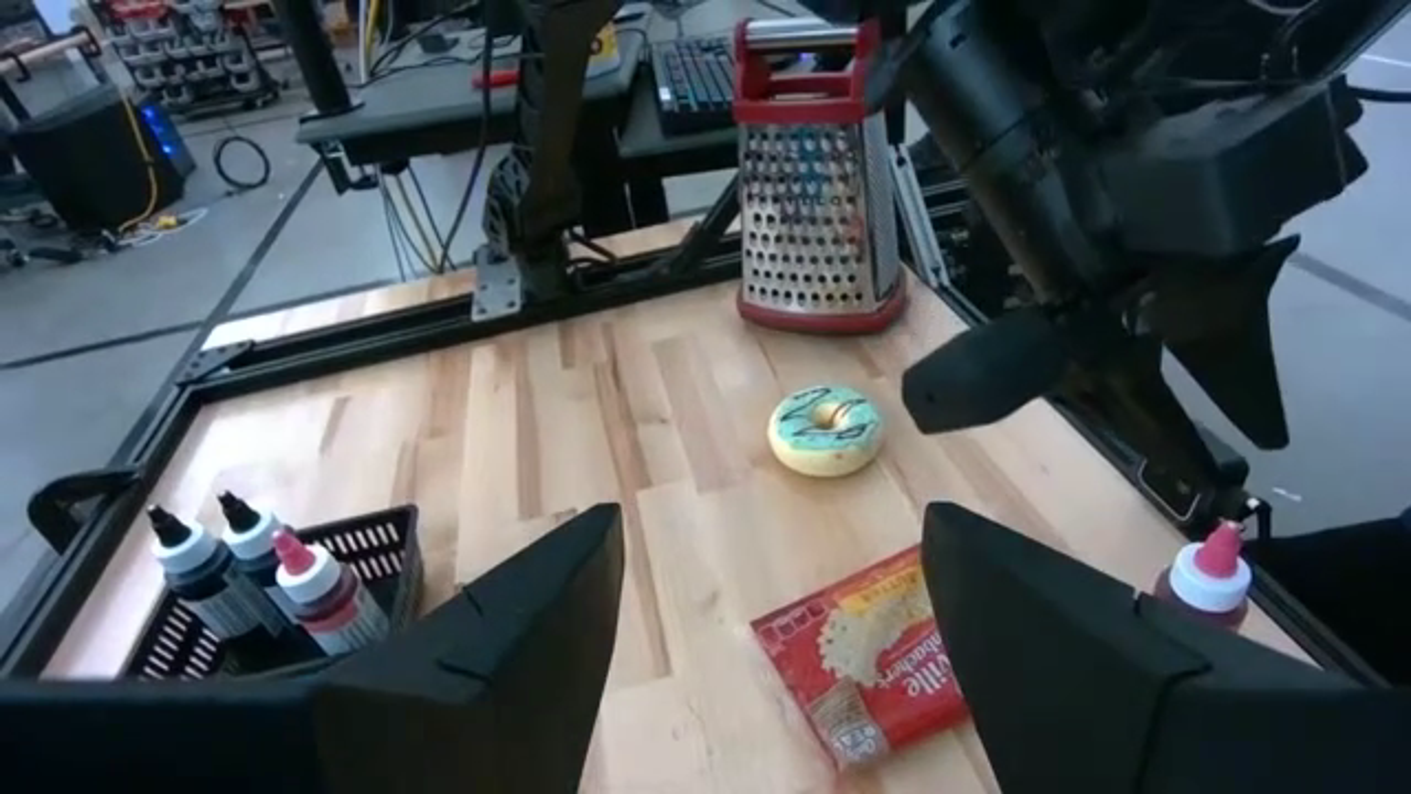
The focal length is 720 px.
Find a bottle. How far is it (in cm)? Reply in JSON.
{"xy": [340, 614], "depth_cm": 38.5}
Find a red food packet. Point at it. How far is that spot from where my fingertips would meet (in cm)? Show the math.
Where the fingertips would meet: pixel (777, 529), depth ≈ 11.0 cm
Red food packet: pixel (854, 649), depth ≈ 38.1 cm
Forward = object depth - fingertip depth = 38.1 - 11.0 = 27.1 cm
Right of the fingertips ≈ 6.6 cm
Down from the fingertips ≈ 11.2 cm
Straight-line distance = sqrt(forward^2 + right^2 + down^2) = sqrt(27.1^2 + 6.6^2 + 11.2^2) = 30.1 cm
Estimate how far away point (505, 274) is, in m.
0.786
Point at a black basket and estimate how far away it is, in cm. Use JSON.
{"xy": [369, 541], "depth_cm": 46.9}
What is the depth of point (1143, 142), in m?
0.230
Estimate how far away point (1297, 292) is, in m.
2.114
